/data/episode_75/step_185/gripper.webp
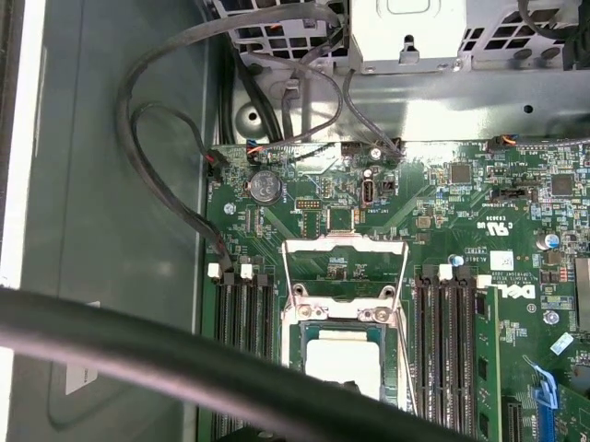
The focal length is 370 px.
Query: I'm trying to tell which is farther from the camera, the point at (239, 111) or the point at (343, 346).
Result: The point at (239, 111).
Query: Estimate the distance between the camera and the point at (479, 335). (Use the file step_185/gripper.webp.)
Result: Around 20.1cm.
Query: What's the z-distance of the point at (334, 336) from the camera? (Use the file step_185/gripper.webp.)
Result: Around 21.6cm.
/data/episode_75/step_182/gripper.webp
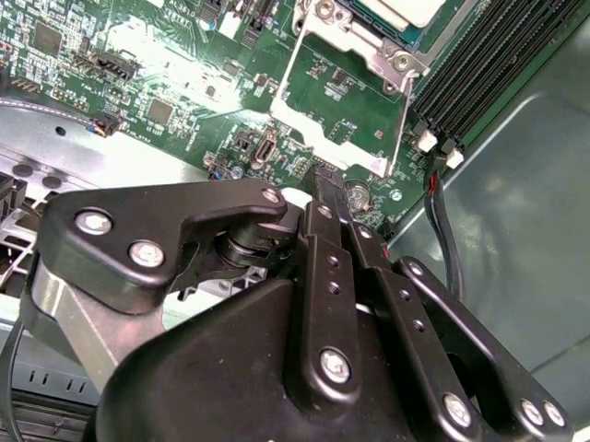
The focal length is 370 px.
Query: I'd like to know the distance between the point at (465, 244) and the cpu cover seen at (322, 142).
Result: Around 9.9cm.
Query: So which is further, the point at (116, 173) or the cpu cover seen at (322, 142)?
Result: The point at (116, 173).
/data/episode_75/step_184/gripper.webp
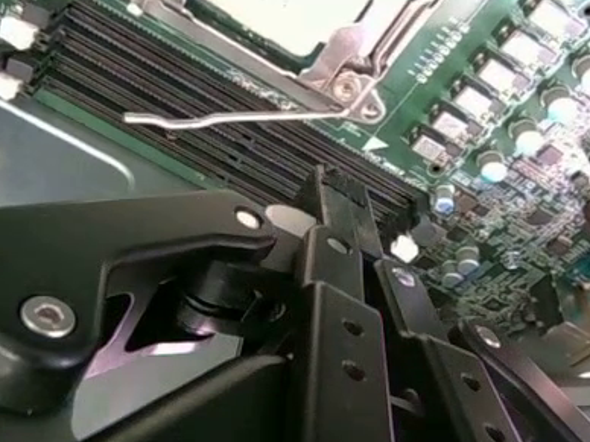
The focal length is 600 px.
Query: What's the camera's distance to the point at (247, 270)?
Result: Around 11.0cm.
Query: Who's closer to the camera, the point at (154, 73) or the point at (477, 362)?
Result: The point at (477, 362).
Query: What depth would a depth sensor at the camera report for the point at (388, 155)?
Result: Around 20.9cm.
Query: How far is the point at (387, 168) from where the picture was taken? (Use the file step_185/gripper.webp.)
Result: Around 22.9cm.
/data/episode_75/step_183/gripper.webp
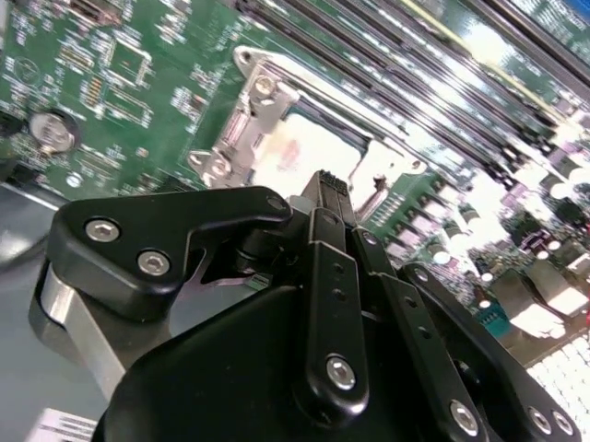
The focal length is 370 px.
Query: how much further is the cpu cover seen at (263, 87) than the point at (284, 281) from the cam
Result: Around 5.5cm.
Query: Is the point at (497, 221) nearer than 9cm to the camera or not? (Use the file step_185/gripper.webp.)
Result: No.
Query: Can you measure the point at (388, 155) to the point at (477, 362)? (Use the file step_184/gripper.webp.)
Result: Around 11.6cm.
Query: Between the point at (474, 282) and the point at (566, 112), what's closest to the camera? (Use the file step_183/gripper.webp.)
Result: The point at (566, 112).
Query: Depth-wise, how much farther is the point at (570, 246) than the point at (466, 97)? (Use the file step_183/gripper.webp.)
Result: Around 3.5cm.
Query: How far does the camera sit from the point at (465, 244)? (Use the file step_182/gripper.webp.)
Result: Around 19.2cm.
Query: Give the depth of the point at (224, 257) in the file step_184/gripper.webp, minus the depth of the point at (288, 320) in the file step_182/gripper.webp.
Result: 3.0cm.
